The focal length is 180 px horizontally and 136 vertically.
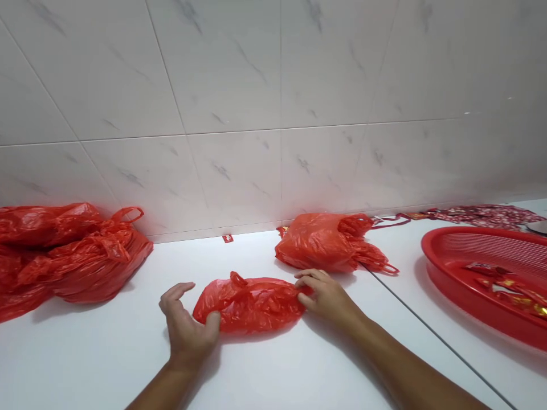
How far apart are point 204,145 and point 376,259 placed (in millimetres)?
606

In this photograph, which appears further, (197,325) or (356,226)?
(356,226)

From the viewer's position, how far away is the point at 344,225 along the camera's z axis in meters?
0.55

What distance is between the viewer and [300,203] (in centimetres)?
66.9

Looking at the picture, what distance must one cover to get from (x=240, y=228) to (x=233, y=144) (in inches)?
15.61

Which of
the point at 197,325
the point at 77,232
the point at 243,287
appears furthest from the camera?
the point at 77,232

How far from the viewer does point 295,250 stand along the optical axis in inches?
17.86

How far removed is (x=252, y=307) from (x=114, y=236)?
1.300 feet

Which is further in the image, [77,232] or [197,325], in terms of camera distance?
[77,232]

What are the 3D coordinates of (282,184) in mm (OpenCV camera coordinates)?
(28, -91, 597)

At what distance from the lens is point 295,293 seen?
1.237 ft

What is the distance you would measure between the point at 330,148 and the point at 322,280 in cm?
47.1

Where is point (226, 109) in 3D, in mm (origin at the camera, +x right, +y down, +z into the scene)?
(-115, -307, 425)

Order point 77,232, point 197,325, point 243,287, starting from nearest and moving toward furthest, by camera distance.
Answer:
point 197,325, point 243,287, point 77,232

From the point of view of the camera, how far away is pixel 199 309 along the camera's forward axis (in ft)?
1.01

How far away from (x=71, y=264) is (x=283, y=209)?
0.58 m

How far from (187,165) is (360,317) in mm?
580

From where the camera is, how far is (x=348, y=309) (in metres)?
0.32

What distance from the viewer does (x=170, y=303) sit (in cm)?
27.6

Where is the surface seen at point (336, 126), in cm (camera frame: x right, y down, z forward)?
(17.5, -29.3, 52.7)

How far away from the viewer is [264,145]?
19.73 inches

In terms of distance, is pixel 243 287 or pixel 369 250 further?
pixel 369 250

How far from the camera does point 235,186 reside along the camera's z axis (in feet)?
1.83
